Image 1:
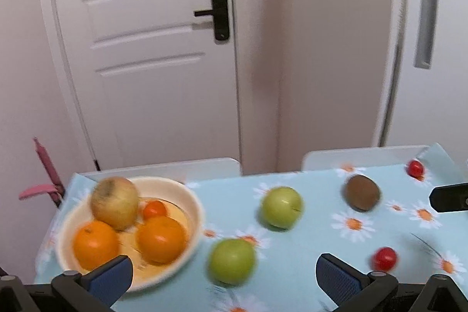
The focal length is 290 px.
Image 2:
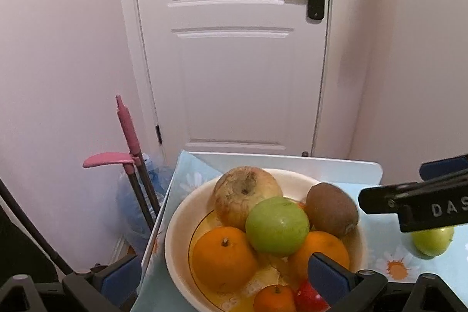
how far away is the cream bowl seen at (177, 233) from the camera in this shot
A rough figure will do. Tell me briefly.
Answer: About 11 in from the camera.
